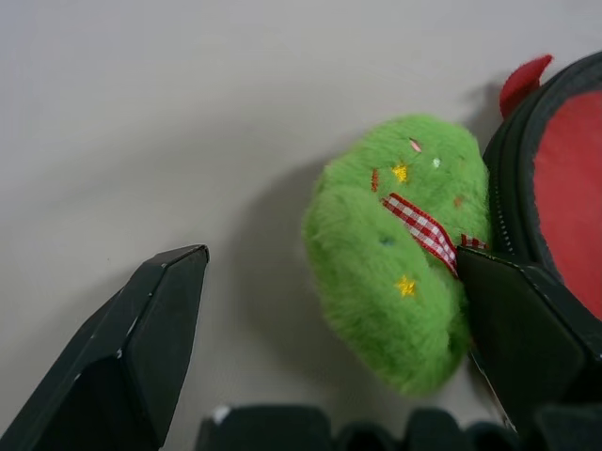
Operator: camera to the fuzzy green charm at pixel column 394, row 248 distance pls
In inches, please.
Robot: 3.3 in
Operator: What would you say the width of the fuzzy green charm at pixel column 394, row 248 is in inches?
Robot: 1.6 in
